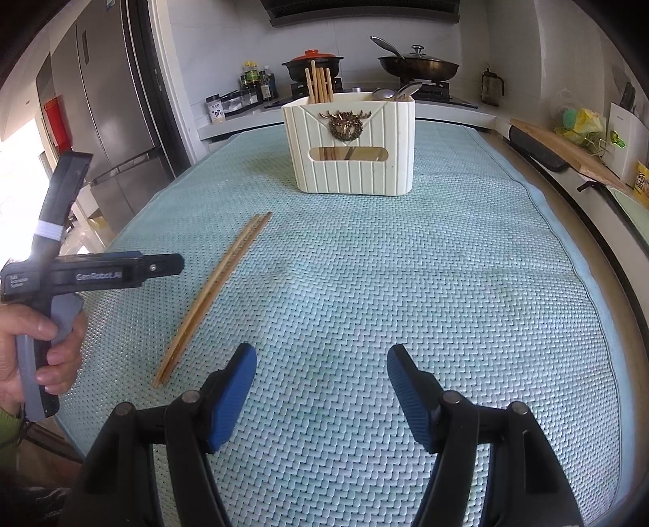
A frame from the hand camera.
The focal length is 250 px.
What is the distance between point 396,186 and point 264,86, measured point to point?
[A] 0.309m [B] 0.161m [C] 0.591m [D] 1.131m
Answer: D
distance from camera to point 258,216?
[A] 0.304m [B] 0.660m
Answer: A
Let me know the depth of point 264,86.
[A] 0.305m [B] 0.941m [C] 0.536m
Answer: B
